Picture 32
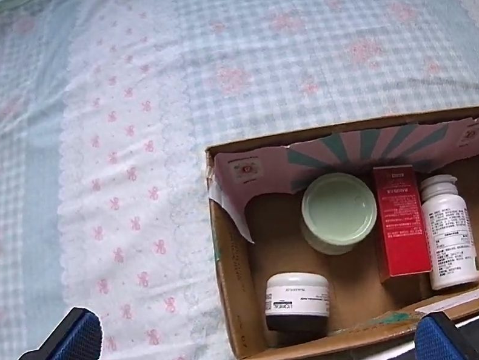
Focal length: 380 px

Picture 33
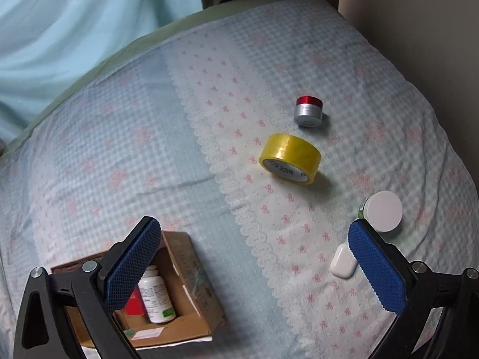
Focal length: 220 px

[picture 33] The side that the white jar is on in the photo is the left.
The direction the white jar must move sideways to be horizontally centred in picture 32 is left.
